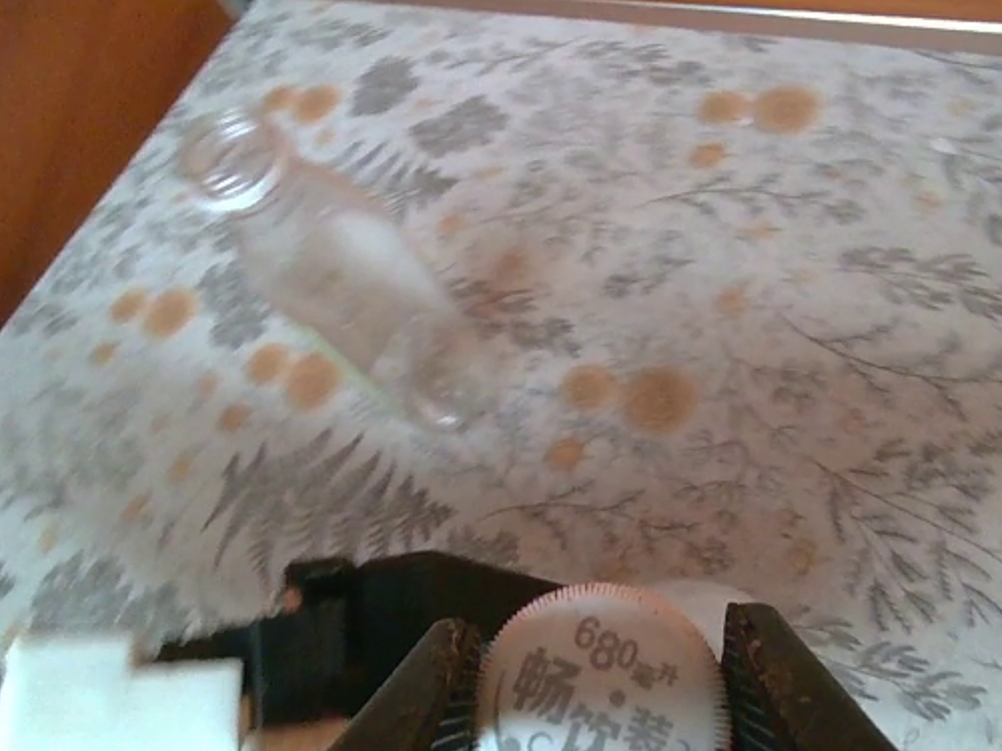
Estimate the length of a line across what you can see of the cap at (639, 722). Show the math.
True size ≈ 2.6 cm
Edge pixels: (477, 722), (728, 722)
Size in the image = 728 - 477 = 251 px
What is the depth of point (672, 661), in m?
0.08
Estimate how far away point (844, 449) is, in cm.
36.6
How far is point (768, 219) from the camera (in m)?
0.44
